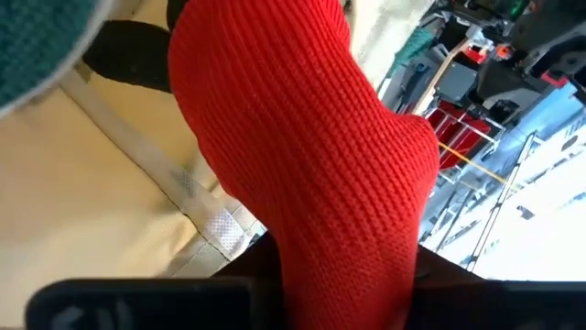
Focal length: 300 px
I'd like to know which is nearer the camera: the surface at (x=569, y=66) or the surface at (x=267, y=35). surface at (x=267, y=35)
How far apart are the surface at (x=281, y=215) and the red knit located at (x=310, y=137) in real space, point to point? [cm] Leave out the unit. 1.9
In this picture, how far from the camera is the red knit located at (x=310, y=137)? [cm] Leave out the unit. 6.2
